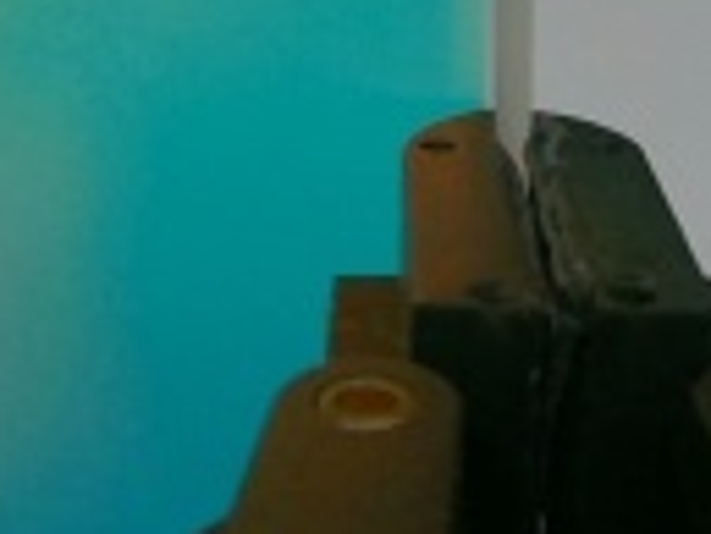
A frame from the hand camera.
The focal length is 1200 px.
Q: How far is the phone case at pixel (46, 118) from where the picture was taken?
A: 13.5 centimeters
Q: In this picture, how far from the camera is the point at (118, 399)?
A: 15.2 centimeters
Q: how far away is the point at (146, 123) from the camera in this shot
A: 13.7 centimeters
Q: How far does the point at (96, 371) lie from the point of view of this shot?
A: 15.0 centimeters
Q: Estimate how far from the lens the point at (2, 283) is.
A: 14.2 centimeters
Q: The point at (118, 371) is how far from the camera?
A: 15.1 centimeters
